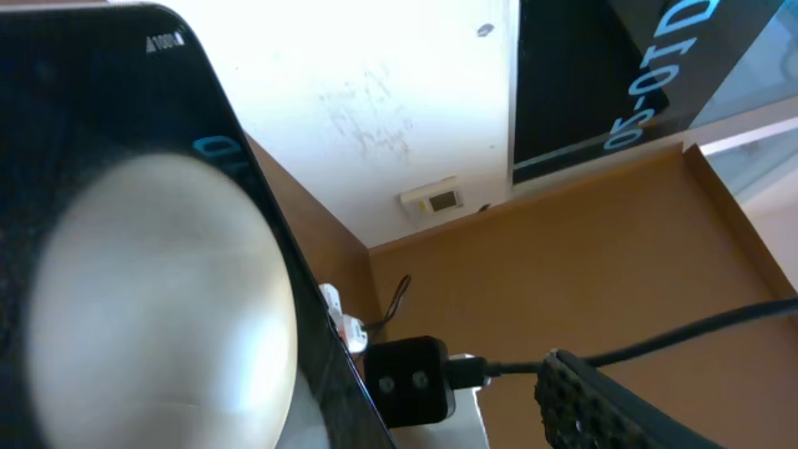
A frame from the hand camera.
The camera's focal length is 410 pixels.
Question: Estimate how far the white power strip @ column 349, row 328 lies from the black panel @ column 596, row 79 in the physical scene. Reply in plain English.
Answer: Best guess: 597 mm.

